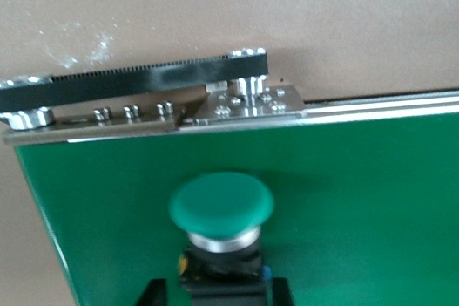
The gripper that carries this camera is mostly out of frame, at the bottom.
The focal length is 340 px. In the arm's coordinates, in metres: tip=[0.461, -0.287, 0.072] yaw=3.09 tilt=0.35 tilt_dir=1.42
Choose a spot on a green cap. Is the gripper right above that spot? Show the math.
Green cap: at (219, 204)
Going straight down, the gripper lands at: (219, 296)
Gap right in the image ~ 0.002 m
Gap up in the image ~ 0.053 m
Image right, in the arm's axes = (cos(yaw), sin(yaw)) = (cos(3.09), sin(3.09)) = (-0.999, 0.052)
Image up, in the arm's axes = (-sin(yaw), cos(yaw)) = (-0.052, -0.999)
Move = gap right * image right + gap up * image up = 0.002 * (-0.999, 0.052) + 0.053 * (-0.052, -0.999) = (-0.005, -0.053) m
New position = tip + move = (0.461, -0.287) + (-0.005, -0.053) = (0.456, -0.340) m
Distance to move = sqrt((-0.005)**2 + (-0.053)**2) = 0.053 m
Lined up (within 0.02 m)? 0.053 >= 0.02, so no
